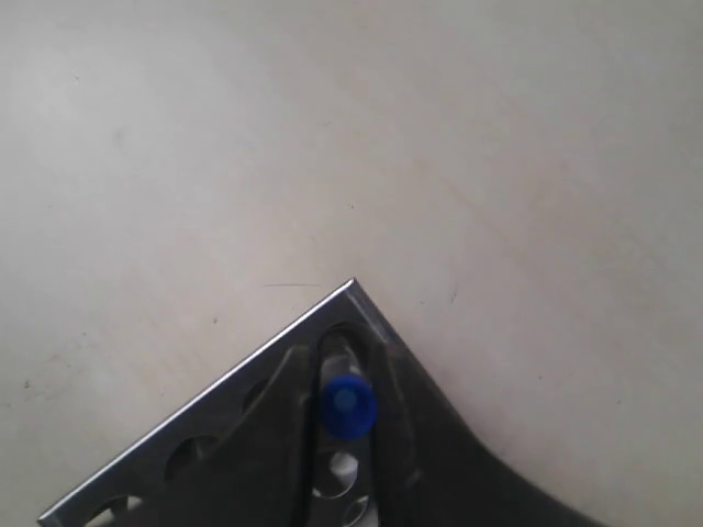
pixel (562, 45) depth (from camera) (mm): 283
range delta pixel (694, 246) minus pixel (238, 455) (mm): 188
pixel (615, 210) camera depth (mm): 265
measured distance pixel (694, 246) to pixel (615, 210) (mm): 40
depth at pixel (289, 210) (mm): 258
real distance pixel (566, 495) to pixel (289, 210) (mm): 176
pixel (238, 455) ↔ pixel (562, 45) distance (mm): 277
viewer distance to pixel (479, 354) (mm): 248
